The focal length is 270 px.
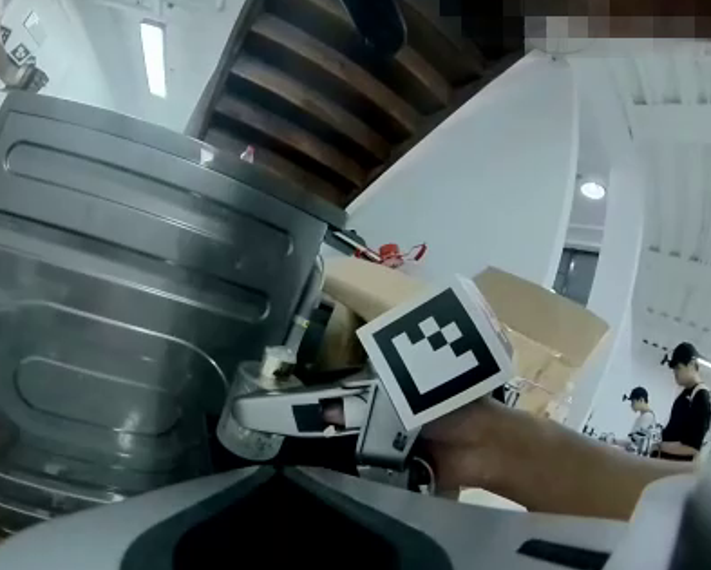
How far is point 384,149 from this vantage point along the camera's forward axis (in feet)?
6.560

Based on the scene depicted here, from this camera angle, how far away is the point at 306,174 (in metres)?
2.206

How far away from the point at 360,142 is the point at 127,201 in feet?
6.187

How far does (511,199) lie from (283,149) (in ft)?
5.071

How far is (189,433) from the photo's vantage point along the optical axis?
33.3 cm

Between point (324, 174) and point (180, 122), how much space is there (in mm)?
3056

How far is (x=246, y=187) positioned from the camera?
0.345 meters

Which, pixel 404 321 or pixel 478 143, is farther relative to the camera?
pixel 478 143

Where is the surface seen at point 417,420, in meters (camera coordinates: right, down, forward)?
(0.036, 0.072, 0.138)

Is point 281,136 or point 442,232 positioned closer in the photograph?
point 442,232

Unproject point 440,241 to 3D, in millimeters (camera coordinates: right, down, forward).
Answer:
(488, -252, 1606)

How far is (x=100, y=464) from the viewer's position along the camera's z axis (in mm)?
251

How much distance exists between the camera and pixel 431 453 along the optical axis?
0.164 m

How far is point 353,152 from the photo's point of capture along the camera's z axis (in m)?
2.044

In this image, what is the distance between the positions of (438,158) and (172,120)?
391.5 cm

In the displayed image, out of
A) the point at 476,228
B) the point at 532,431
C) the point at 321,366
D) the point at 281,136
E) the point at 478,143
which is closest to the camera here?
the point at 532,431

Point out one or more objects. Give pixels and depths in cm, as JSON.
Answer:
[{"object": "bottle", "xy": [254, 446], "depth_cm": 19.6}]

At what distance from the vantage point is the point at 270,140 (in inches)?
73.05
